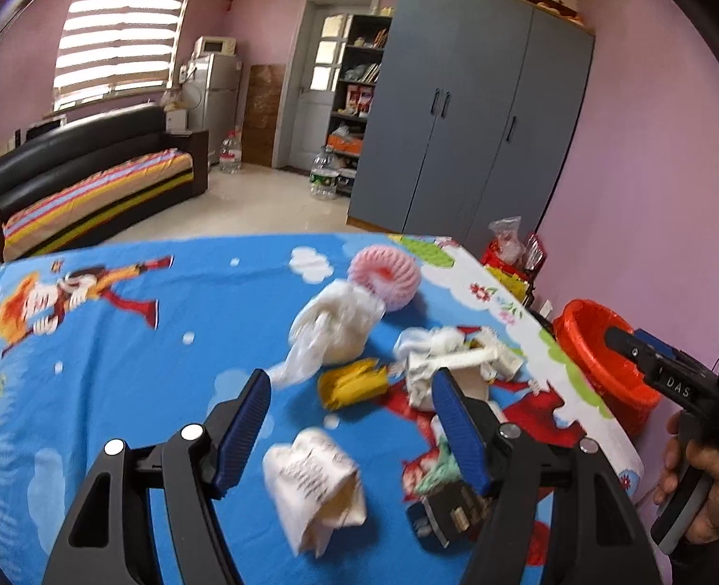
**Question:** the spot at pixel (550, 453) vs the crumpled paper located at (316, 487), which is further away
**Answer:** The crumpled paper located at (316, 487)

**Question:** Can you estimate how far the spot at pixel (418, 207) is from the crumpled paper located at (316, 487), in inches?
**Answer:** 71.0 inches

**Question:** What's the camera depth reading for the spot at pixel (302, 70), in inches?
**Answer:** 95.9 inches

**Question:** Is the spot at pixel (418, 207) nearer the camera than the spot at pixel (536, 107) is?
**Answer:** No

